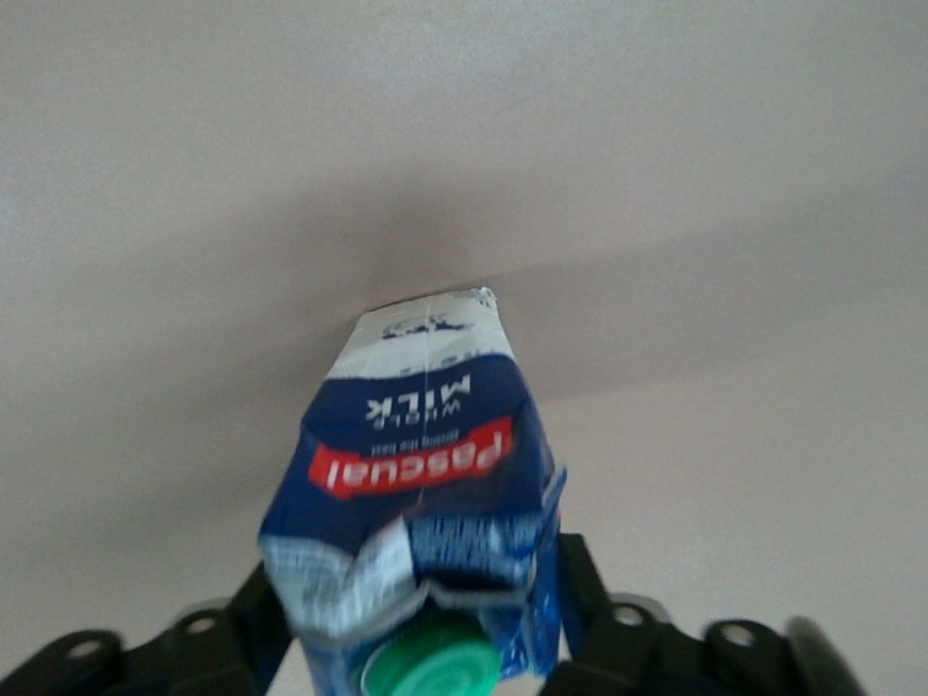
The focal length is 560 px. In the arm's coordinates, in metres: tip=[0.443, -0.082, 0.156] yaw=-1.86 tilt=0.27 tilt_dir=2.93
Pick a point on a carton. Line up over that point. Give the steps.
Carton: pixel (419, 479)
Where the gripper would land: (430, 554)
Offset right in the image ≈ -0.002 m
Offset up in the image ≈ 0.028 m
Image right, in the arm's axes = (cos(yaw), sin(yaw)) = (cos(-1.86), sin(-1.86)) = (-0.285, -0.958)
Image up, in the arm's axes = (-sin(yaw), cos(yaw)) = (0.958, -0.285)
Move = offset right · image right + offset up · image up = -0.002 · (-0.285, -0.958) + 0.028 · (0.958, -0.285) = (0.027, -0.006) m
New position = tip + move = (0.443, -0.082) + (0.027, -0.006) = (0.470, -0.088) m
Length of the move = √(0.027² + (-0.006)²) = 0.028 m
Already lined up (within 0.02 m)? 0.028 ≥ 0.02, so no
